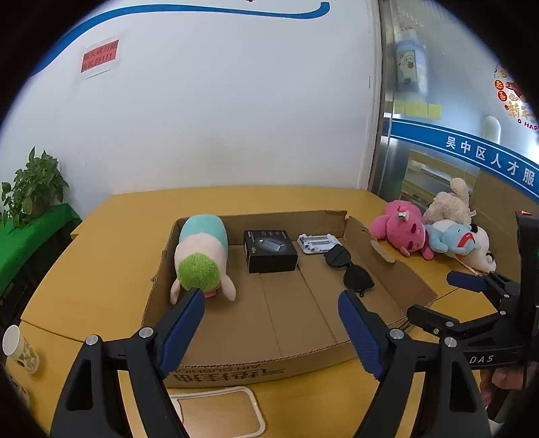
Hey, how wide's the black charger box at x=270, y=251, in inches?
4.0 inches

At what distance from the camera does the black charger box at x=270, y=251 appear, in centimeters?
40.2 centimeters

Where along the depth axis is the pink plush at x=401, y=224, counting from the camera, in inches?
19.2 inches

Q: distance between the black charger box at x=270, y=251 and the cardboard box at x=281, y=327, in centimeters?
15.2 centimeters

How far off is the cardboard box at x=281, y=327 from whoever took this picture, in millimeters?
300 millimeters

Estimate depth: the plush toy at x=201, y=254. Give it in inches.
11.4 inches

